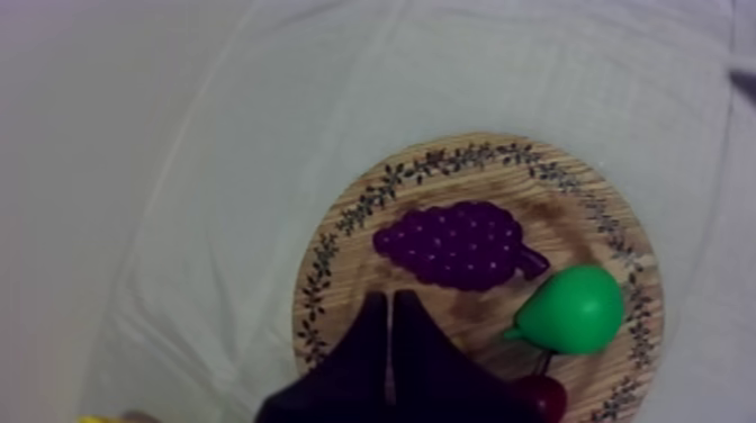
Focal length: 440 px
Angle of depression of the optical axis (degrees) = 71 deg
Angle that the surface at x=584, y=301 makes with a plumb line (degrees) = 79 deg
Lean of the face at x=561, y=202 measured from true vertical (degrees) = 81 deg
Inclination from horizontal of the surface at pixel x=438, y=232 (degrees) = 10 deg
